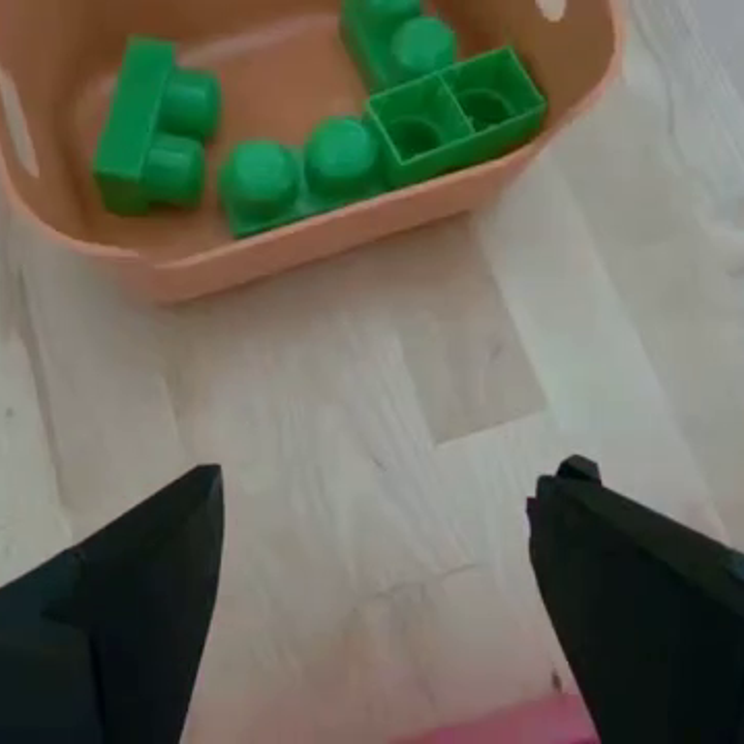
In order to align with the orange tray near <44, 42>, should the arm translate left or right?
left
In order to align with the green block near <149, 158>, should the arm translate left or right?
left
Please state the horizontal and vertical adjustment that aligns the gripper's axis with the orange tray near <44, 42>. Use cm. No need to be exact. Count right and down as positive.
-11, -9
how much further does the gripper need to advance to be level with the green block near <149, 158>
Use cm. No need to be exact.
17
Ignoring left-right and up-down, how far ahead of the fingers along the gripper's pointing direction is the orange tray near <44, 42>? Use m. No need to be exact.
0.19
